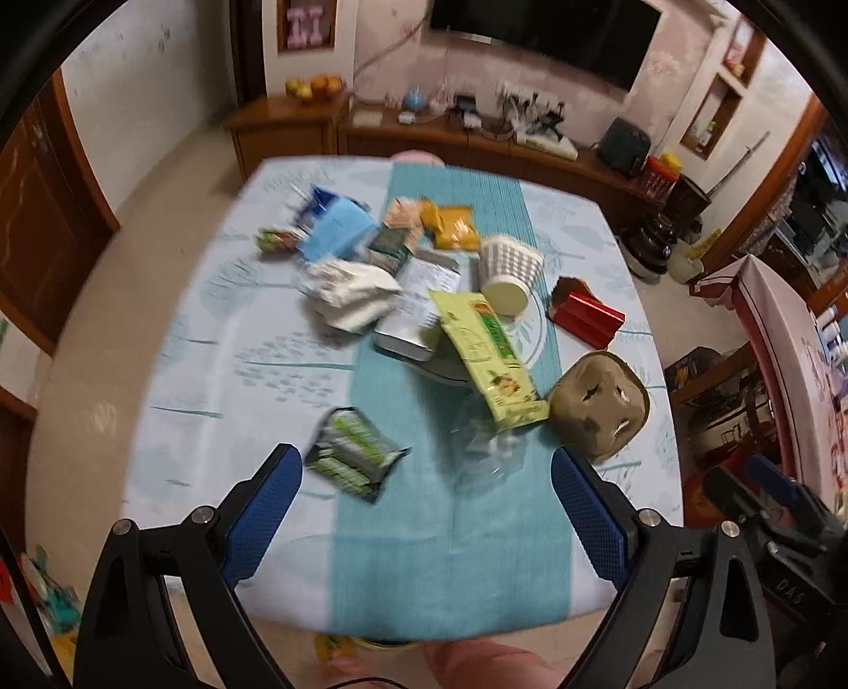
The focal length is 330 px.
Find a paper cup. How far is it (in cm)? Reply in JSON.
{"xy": [510, 264], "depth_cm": 34.6}
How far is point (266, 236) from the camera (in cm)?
34.5
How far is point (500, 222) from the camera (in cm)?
45.4
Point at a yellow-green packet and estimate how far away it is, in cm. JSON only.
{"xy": [469, 321], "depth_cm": 28.6}
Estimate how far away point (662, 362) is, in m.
1.246
